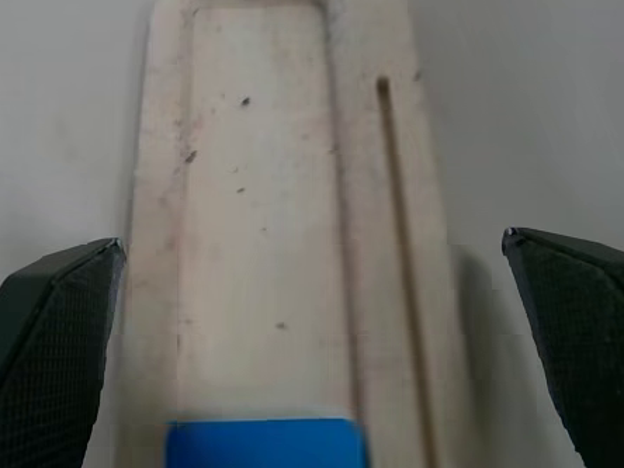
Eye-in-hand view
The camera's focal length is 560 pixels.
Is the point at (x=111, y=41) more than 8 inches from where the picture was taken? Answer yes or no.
No
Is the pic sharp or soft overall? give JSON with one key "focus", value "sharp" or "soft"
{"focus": "soft"}
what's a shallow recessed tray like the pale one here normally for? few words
holding small items
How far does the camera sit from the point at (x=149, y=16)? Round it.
The camera is 5 inches from the point at (x=149, y=16).
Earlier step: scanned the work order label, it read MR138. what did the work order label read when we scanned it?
The work order label read MR138.
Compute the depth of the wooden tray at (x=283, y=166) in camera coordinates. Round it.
It's about 5 inches away.
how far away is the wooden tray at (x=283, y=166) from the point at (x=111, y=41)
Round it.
2 inches or so.
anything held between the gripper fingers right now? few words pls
no, nothing held
